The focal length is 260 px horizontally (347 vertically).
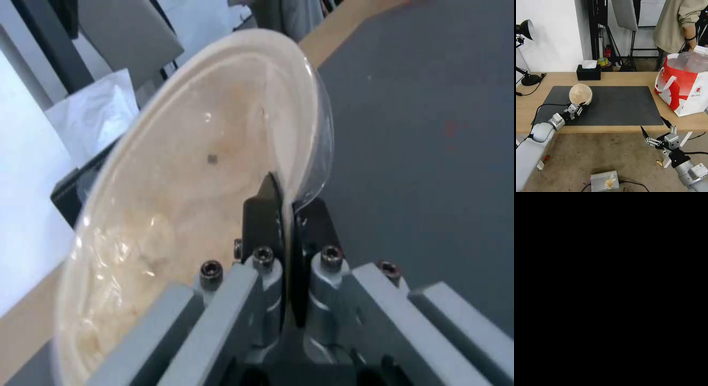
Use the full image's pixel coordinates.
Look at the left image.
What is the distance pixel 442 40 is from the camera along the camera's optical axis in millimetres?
288

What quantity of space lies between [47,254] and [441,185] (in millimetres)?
630

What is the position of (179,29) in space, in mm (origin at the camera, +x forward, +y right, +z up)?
(2488, -744, 1188)

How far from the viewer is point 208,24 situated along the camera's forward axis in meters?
2.585

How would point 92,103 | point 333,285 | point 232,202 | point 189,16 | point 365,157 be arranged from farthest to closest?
1. point 189,16
2. point 92,103
3. point 365,157
4. point 232,202
5. point 333,285

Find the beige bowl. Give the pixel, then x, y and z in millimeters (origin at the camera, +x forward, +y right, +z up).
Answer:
(177,177), at (200, -61, 10)

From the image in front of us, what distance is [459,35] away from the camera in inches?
10.84

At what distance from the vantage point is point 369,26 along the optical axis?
18.56 inches

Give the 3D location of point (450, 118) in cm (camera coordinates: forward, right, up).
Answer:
(20.1, 15.2, 4.4)

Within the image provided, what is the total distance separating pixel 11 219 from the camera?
0.462 metres

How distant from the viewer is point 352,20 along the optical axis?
0.573m

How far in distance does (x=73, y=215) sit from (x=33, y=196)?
7.12 inches

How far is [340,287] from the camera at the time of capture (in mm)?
90

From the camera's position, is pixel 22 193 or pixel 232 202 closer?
pixel 232 202

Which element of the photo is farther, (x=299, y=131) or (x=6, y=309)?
(x=6, y=309)

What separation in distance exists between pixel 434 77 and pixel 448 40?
65 mm

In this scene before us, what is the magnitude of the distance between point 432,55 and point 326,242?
0.271 metres

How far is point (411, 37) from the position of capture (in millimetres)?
337
